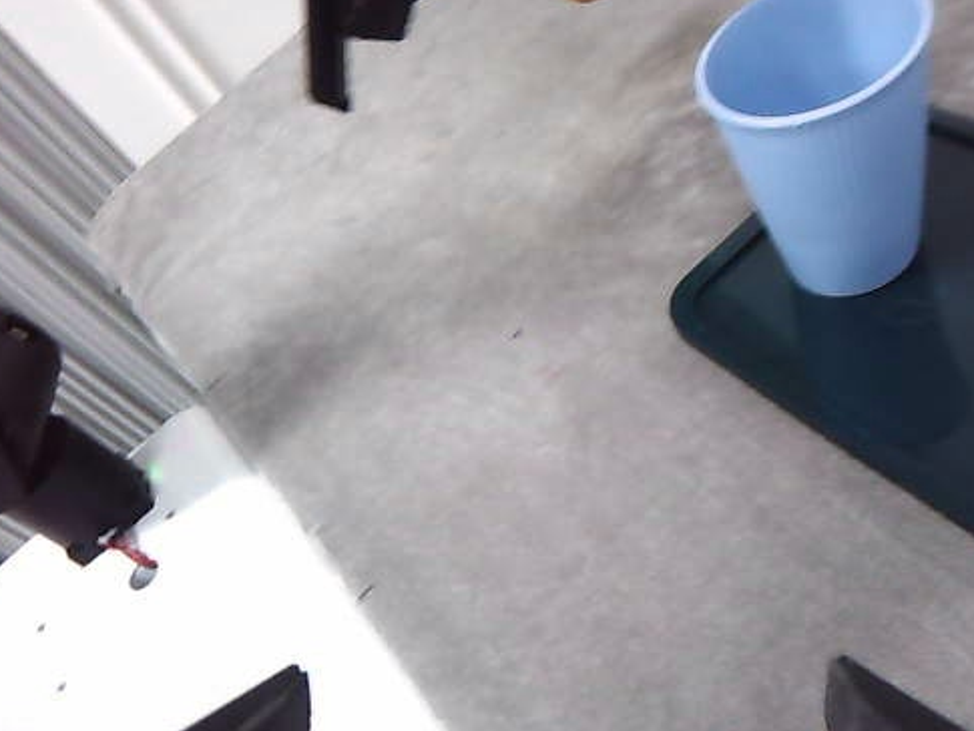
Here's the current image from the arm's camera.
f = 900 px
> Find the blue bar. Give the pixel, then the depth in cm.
no blue bar visible
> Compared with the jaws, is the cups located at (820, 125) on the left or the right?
right
